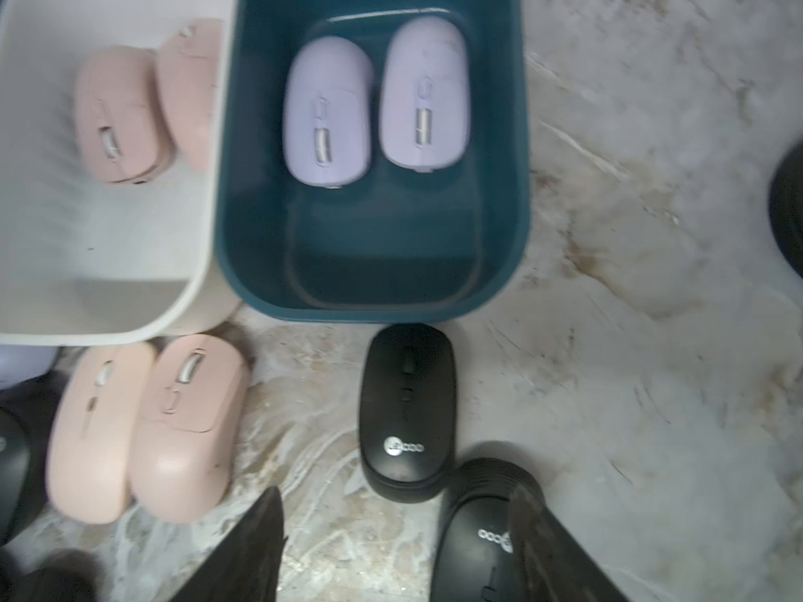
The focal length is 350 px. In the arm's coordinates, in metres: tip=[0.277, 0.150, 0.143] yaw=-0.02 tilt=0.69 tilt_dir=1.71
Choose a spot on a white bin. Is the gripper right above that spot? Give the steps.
White bin: at (80, 261)
Spot straight below the gripper: (421, 449)
Error right in the picture ≈ -0.256 m
Error up in the picture ≈ 0.115 m
Picture right, in the arm's axes = (cos(yaw), sin(yaw)) = (cos(-0.02), sin(-0.02)) = (1.000, -0.020)
Picture up, in the arm's axes = (-sin(yaw), cos(yaw)) = (0.020, 1.000)
Move = error right × picture right + error up × picture up = -0.256 × (1.000, -0.020) + 0.115 × (0.020, 1.000) = (-0.254, 0.120) m
New position = tip + move = (0.277, 0.150) + (-0.254, 0.120) = (0.023, 0.270) m
Distance to move = √((-0.254)² + 0.120²) = 0.281 m
Lined up (within 0.02 m)? 0.281 ≥ 0.02, so no
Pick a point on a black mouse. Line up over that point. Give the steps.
Black mouse: at (407, 424)
Spot straight below the gripper: (421, 449)
Error right in the picture ≈ -0.008 m
Error up in the picture ≈ 0.012 m
Picture right, in the arm's axes = (cos(yaw), sin(yaw)) = (cos(-0.02), sin(-0.02)) = (1.000, -0.020)
Picture up, in the arm's axes = (-sin(yaw), cos(yaw)) = (0.020, 1.000)
Move = error right × picture right + error up × picture up = -0.008 × (1.000, -0.020) + 0.012 × (0.020, 1.000) = (-0.008, 0.012) m
New position = tip + move = (0.277, 0.150) + (-0.008, 0.012) = (0.269, 0.162) m
Distance to move = √((-0.008)² + 0.012²) = 0.014 m
Already lined up (within 0.02 m)? 0.014 < 0.02, so yes
